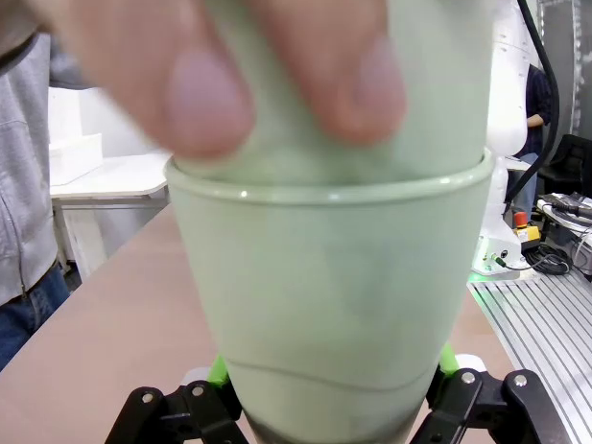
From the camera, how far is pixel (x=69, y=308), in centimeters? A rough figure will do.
About 42 centimeters.

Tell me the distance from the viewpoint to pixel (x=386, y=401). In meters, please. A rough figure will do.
About 0.08 meters.

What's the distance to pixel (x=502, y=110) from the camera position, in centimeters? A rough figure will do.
About 59 centimeters.

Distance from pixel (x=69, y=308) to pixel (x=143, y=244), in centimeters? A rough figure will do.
About 22 centimeters.

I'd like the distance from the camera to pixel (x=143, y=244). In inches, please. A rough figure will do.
About 25 inches.

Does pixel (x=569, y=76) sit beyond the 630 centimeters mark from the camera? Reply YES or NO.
NO.

